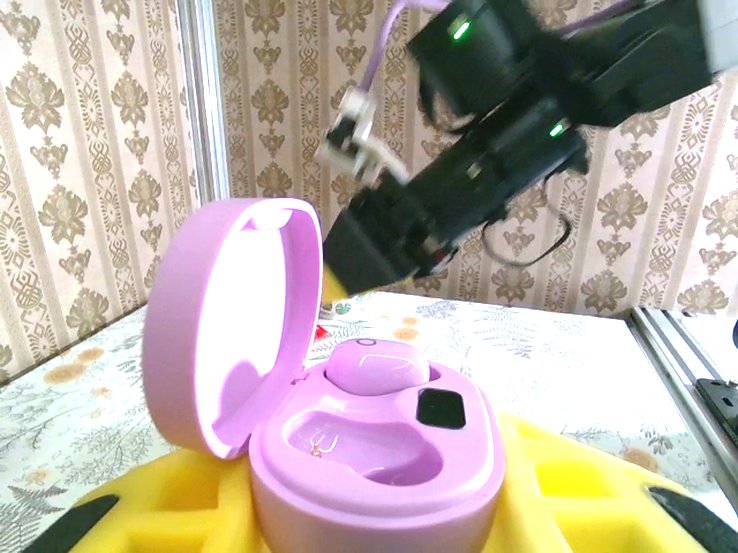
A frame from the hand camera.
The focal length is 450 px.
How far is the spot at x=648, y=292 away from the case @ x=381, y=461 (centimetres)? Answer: Estimated: 75.4 cm.
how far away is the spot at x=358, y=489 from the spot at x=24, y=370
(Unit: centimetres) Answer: Close to 62.1 cm.
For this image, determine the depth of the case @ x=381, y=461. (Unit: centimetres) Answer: 7.3 cm.
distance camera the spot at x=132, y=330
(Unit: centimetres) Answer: 60.8 cm from the camera.
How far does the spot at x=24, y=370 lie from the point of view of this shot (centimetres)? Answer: Roughly 52.3 cm.
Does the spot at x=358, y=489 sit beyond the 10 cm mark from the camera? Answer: nope
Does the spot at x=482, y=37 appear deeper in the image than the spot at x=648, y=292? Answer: nope
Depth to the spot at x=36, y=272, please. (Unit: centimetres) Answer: The depth is 52.5 cm.
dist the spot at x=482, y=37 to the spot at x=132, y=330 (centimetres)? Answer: I get 56.6 cm.
